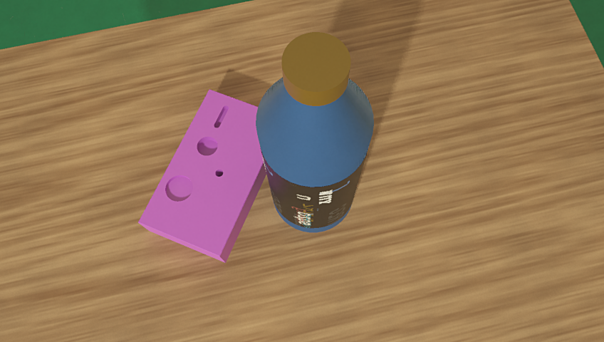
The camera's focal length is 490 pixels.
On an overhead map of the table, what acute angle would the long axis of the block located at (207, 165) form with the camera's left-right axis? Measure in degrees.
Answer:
68°
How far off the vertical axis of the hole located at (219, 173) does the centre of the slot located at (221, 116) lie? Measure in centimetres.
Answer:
5 centimeters
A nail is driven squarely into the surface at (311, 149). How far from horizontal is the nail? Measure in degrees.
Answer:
27°
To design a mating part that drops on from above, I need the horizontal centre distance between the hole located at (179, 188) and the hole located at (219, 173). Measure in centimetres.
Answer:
3 centimeters
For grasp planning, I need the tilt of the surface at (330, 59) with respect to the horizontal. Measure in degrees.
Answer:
0°
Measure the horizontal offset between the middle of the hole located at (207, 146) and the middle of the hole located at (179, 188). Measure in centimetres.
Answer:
4 centimeters
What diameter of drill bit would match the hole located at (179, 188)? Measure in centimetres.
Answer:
2 centimeters
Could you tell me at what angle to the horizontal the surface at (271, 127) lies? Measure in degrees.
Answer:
63°
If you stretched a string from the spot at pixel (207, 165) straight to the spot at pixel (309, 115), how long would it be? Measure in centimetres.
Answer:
16 centimeters
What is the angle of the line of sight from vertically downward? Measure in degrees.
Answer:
20°
